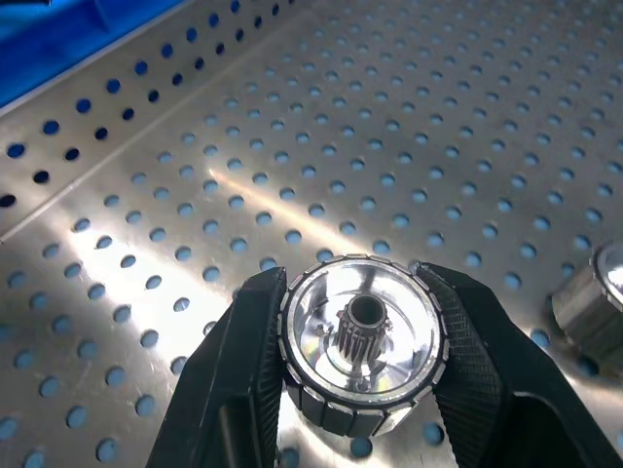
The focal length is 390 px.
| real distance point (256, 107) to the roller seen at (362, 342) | 0.16 m |
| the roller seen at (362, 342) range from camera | 0.08 m |
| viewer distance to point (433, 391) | 0.09 m |
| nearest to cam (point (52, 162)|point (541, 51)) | point (52, 162) |
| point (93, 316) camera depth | 0.14 m |
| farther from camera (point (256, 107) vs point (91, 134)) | point (256, 107) |
